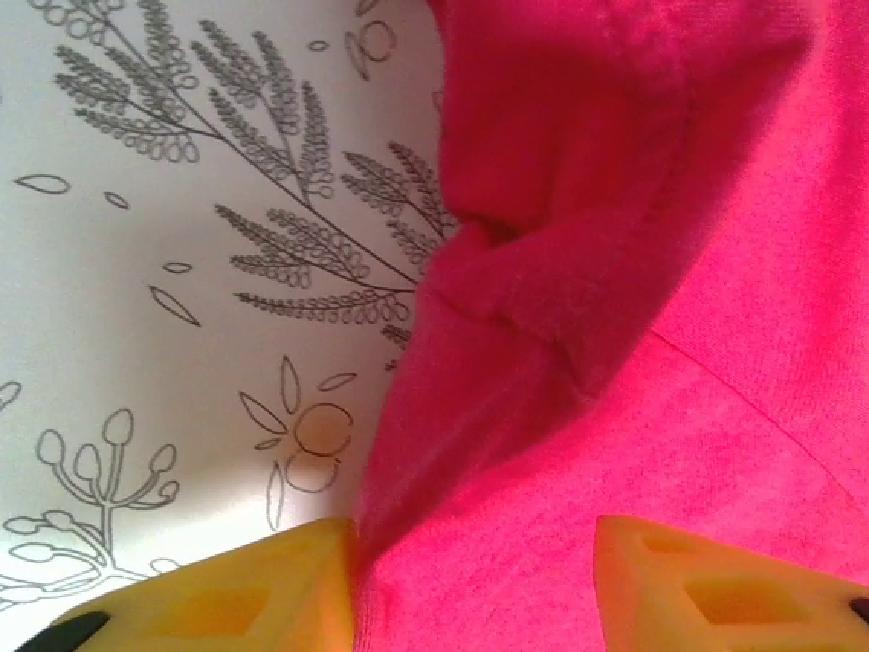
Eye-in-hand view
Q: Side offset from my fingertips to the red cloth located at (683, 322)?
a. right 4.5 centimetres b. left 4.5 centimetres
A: a.
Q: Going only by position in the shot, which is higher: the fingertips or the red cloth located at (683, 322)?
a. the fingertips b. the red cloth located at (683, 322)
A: b.
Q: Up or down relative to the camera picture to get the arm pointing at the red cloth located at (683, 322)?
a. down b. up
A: b.
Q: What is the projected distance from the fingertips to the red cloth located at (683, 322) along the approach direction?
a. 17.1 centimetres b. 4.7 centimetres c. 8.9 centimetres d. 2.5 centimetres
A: b.
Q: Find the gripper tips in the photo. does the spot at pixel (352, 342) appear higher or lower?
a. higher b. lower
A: a.
